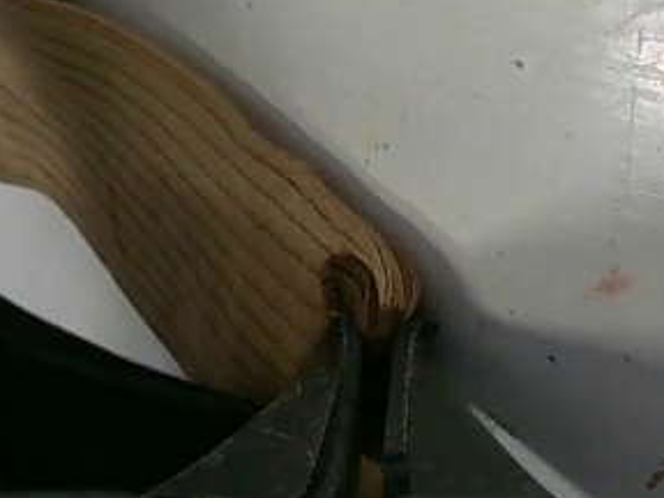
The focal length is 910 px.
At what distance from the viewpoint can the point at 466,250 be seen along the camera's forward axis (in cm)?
13.3

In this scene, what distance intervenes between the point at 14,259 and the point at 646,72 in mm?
263

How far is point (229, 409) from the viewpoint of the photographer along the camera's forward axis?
0.599 ft

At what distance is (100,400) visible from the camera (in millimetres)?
184

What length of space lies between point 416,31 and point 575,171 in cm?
3.1

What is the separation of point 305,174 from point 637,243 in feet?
0.21

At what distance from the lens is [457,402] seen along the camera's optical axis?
0.10 m

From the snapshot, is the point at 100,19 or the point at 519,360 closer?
the point at 519,360

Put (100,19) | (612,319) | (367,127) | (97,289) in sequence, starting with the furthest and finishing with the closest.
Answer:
(97,289), (100,19), (367,127), (612,319)

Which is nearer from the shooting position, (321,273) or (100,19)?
(321,273)

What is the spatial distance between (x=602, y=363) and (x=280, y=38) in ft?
0.25

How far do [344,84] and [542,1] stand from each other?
0.142ft

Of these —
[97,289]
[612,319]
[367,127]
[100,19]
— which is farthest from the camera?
[97,289]

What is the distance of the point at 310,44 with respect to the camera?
146 millimetres

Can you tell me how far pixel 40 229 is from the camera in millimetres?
285

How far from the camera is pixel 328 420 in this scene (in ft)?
0.33

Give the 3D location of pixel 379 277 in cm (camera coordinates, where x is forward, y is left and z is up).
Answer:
(14.1, -0.8, -0.4)

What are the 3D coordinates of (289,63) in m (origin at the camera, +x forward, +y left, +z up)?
(0.152, 0.007, 0.031)

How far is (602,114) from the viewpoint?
106 millimetres

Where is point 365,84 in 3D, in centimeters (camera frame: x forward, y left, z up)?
(13.9, -0.5, 2.5)

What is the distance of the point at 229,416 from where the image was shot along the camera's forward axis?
18.2 centimetres

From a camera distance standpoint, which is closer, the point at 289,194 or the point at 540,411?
the point at 540,411
